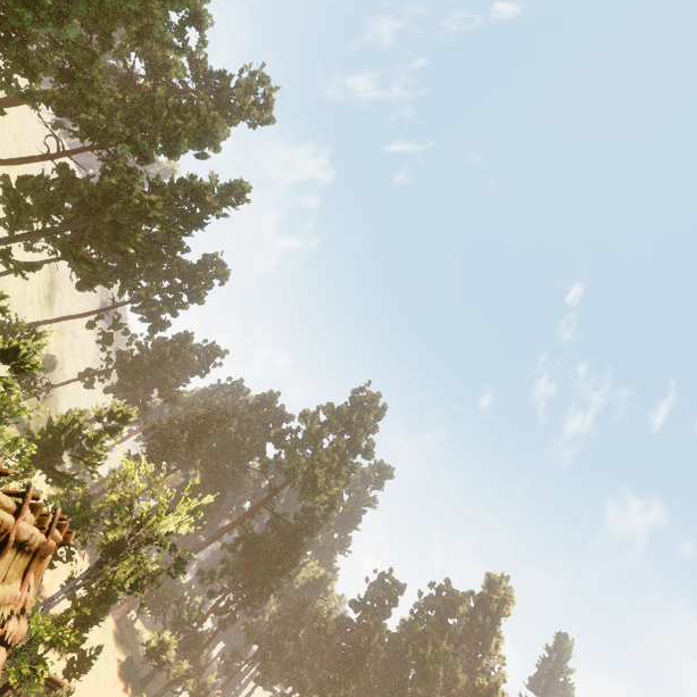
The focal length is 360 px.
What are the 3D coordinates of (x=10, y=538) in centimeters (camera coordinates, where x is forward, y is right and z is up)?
(794, -722, -405)

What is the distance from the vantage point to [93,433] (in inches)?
1239

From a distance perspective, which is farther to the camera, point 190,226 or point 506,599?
point 506,599

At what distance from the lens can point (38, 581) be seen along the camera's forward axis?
9915 mm

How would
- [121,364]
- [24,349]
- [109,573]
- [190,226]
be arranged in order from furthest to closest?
[121,364] → [190,226] → [109,573] → [24,349]

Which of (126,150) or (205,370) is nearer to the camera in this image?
(126,150)

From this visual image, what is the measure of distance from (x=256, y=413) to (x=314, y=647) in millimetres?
43092

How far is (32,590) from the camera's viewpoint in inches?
372

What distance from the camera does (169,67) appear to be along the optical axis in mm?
36593

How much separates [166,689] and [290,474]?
29035 millimetres

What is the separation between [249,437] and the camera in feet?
215

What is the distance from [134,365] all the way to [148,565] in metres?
37.8

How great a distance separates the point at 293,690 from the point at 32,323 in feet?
226

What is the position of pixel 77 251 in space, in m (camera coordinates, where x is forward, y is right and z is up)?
(35.98, -26.69, 9.55)

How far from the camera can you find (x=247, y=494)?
75.4 meters

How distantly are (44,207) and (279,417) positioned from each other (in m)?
48.9

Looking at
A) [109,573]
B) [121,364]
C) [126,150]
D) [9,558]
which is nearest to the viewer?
[9,558]

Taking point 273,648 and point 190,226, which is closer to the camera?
point 190,226

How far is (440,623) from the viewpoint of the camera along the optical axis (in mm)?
68611

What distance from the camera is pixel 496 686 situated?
61.6 metres

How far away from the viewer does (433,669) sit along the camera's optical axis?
2360 inches

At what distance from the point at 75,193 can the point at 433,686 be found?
85329 millimetres

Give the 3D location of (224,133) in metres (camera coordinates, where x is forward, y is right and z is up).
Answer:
(42.36, -14.58, 25.22)
